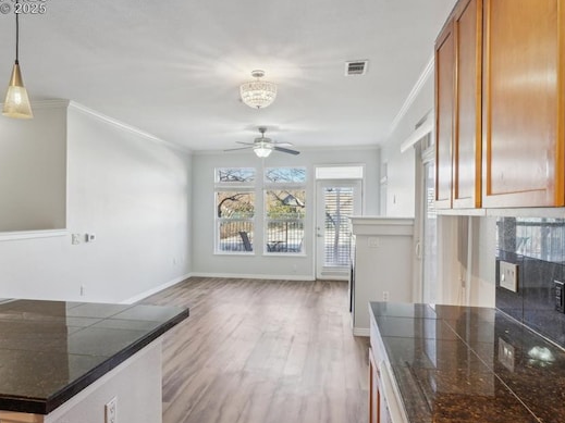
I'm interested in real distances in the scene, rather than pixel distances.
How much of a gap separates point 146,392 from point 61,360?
479 mm

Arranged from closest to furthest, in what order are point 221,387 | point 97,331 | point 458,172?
point 97,331 < point 458,172 < point 221,387

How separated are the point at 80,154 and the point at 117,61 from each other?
1.77 m

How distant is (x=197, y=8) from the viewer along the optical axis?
2.19 meters

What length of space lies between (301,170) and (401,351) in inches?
243

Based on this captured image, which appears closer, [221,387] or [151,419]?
[151,419]

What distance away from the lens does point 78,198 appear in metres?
4.24

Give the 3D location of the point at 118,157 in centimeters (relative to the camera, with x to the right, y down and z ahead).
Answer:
(-232, -77, 503)

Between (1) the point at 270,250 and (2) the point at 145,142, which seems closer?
(2) the point at 145,142

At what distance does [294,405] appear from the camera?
2.62 metres

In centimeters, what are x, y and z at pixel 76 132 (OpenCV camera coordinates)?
(-243, -94, 418)

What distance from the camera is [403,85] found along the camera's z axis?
3655mm

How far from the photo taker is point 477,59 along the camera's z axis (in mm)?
1325

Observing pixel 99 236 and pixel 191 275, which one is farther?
pixel 191 275

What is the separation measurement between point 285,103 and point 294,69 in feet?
3.44

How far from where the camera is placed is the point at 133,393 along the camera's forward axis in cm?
134

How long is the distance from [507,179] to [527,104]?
0.22m

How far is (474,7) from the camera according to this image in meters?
1.36

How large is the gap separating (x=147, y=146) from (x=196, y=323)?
3.06 m

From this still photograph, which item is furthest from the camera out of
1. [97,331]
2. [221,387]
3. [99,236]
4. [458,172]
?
[99,236]

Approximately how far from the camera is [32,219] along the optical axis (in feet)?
13.5

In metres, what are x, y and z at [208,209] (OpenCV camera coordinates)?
(-1.57, -0.05, 7.64)

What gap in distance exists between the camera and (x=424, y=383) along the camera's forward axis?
1086mm
